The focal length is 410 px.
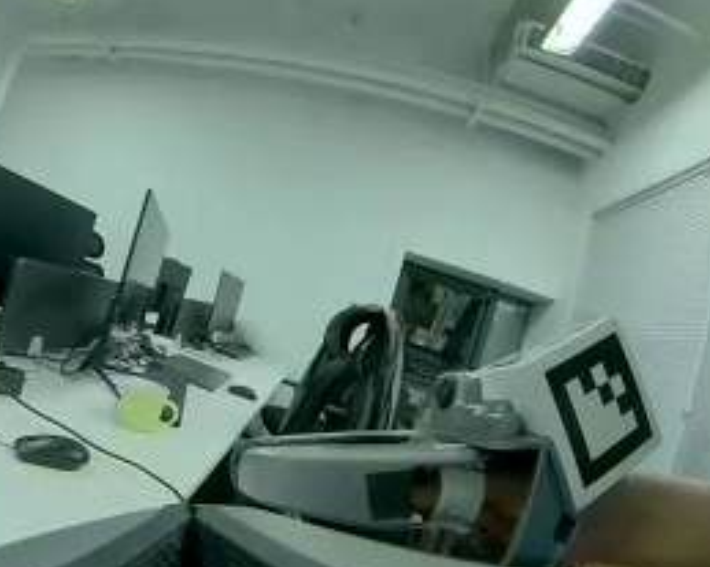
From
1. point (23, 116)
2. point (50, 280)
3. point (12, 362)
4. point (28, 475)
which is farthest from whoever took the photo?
point (23, 116)

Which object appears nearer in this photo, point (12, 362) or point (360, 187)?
point (12, 362)

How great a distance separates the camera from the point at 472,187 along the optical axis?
3.156 meters

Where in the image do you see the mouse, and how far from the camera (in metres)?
[50, 450], 0.422 metres

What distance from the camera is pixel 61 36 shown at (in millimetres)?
2699

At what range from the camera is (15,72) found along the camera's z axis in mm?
2664

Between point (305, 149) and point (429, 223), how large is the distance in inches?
40.23

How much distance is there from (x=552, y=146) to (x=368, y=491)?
338.8cm

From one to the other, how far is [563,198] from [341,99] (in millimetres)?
1801

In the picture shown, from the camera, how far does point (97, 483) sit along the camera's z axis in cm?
44.0

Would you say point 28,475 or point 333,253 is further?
point 333,253

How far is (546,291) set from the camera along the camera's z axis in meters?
3.154

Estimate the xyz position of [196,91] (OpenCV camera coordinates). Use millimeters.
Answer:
(-1145, -1546, 2958)

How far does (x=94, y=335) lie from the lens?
3.558 ft

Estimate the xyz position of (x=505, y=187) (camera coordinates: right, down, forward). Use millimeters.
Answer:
(1119, -691, 3190)

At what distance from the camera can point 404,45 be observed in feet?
10.364

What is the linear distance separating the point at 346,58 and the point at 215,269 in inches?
69.85

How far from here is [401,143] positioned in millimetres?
3122
